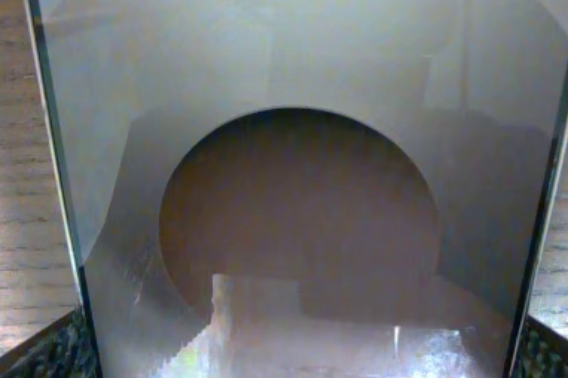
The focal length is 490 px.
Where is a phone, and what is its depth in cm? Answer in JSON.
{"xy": [311, 55], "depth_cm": 6.6}
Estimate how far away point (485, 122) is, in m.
0.07
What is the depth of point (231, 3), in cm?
6.3
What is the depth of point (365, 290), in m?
0.08
